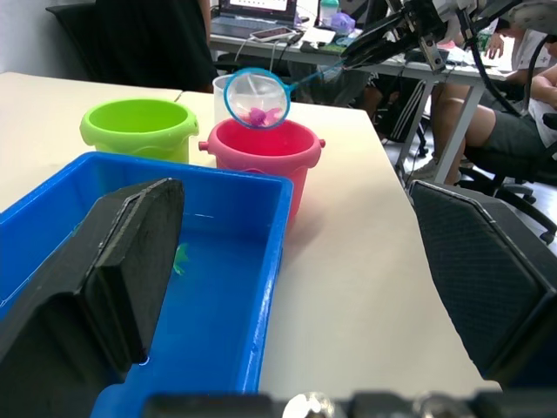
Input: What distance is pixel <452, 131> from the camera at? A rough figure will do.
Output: about 1.23 m
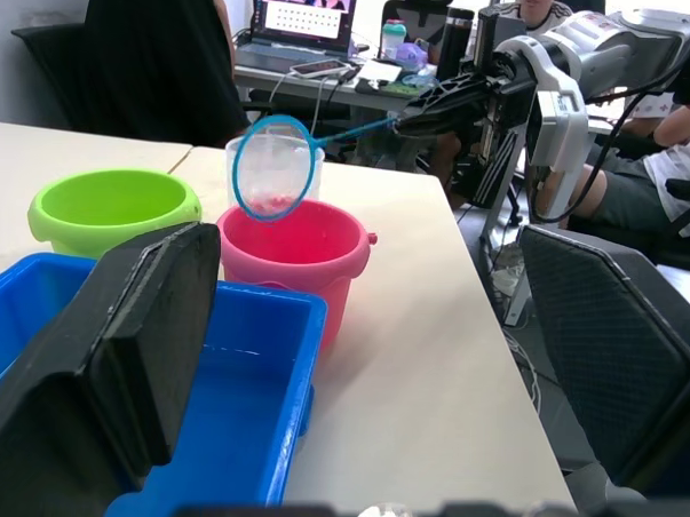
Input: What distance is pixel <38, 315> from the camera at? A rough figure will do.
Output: about 0.27 m
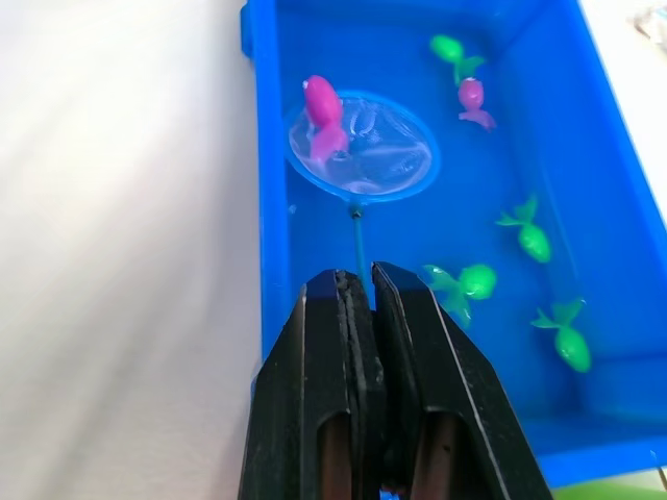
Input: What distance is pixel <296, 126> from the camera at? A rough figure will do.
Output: about 0.20 m
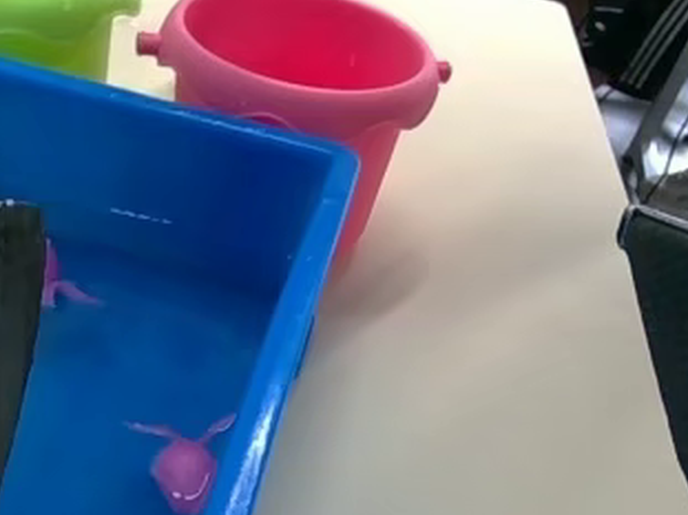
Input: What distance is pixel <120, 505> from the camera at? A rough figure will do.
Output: about 0.23 m
